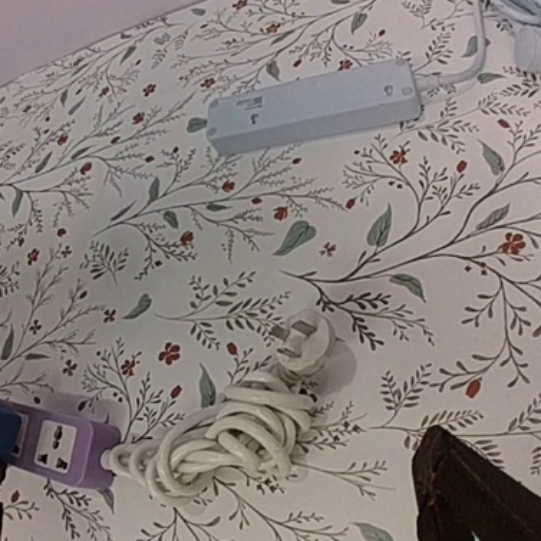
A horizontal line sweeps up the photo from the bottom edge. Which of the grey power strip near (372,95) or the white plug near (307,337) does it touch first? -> the white plug
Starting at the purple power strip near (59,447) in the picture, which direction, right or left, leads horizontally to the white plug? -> right
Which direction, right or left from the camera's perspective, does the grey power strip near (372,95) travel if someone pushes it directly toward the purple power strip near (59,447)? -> left
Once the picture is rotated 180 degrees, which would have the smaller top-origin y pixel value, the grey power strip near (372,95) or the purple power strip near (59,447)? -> the purple power strip
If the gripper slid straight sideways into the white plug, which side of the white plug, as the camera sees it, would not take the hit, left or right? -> right
